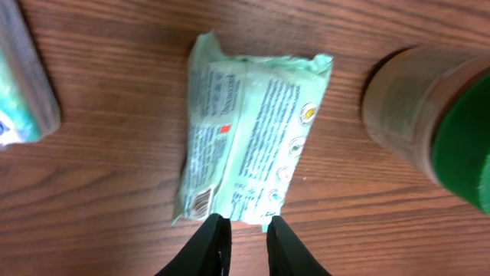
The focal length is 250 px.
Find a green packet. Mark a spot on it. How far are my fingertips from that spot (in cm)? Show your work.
Where the fingertips would meet: pixel (243, 226), depth: about 9.5 cm
Green packet: pixel (256, 95), depth: about 12.1 cm
Ahead = object depth - fingertip depth = 12.1 - 9.5 = 2.6 cm
Right of the fingertips: about 0.6 cm
Down from the fingertips: about -5.5 cm
Distance = sqrt(ahead^2 + right^2 + down^2) = sqrt(2.6^2 + 0.6^2 + (-5.5)^2) = 6.1 cm
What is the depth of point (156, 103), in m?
0.148
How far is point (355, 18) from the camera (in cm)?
14.1
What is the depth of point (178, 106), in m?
0.150
